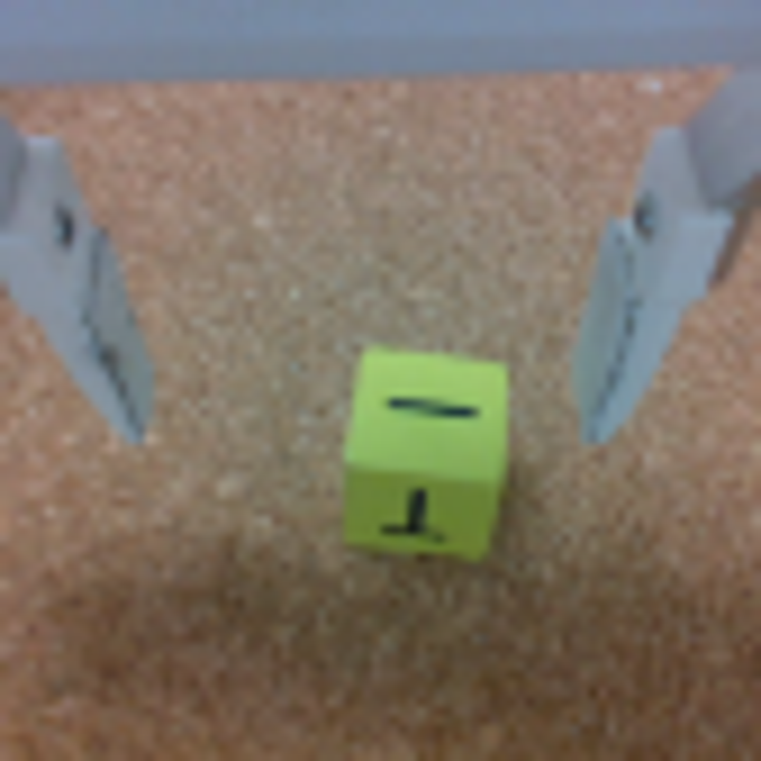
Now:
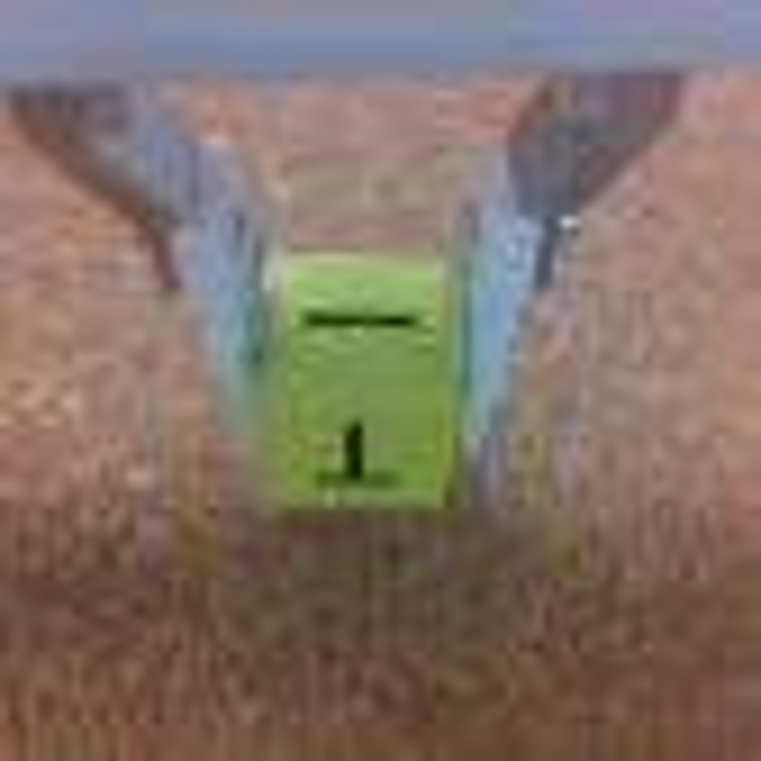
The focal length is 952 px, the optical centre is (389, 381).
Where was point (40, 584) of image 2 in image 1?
[179, 588]
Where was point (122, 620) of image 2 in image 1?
[257, 600]
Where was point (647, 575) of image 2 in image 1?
[662, 463]
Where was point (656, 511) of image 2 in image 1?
[654, 412]
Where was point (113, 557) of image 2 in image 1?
[231, 552]
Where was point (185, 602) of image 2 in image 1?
[304, 573]
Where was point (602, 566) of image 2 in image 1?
[625, 465]
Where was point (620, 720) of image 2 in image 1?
[675, 577]
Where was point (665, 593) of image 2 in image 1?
[680, 473]
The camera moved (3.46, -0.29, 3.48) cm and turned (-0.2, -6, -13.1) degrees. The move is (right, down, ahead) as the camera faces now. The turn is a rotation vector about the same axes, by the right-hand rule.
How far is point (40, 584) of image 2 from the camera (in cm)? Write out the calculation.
Same point in image 1: (179, 588)
Lens distortion: small
Without the rotation = (179, 588) rotated by (0.2, 6, 13.1) degrees = (241, 540)
Shift in x = 241 − 40 = 201 px
Pixels from centre = 241 − 389 = -148 px
Depth = (focal length × move right − pixels from centre × move ahead) ÷ shift = (952 × 3.46 − (-148) × 3.48) ÷ 201 = (3293.92 − (-515.04)) ÷ 201 = 3808.96 ÷ 201 = 19.0 cm
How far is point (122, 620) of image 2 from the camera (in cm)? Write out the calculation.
Same point in image 1: (257, 600)
Lens distortion: small
Without the rotation = (257, 600) rotated by (0.2, 6, 13.1) degrees = (312, 570)
Shift in x = 312 − 122 = 190 px
Pixels from centre = 312 − 389 = -77 px
Depth = (focal length × move right − pixels from centre × move ahead) ÷ shift = (952 × 3.46 − (-77) × 3.48) ÷ 190 = (3293.92 − (-267.96)) ÷ 190 = 3561.88 ÷ 190 = 18.7 cm
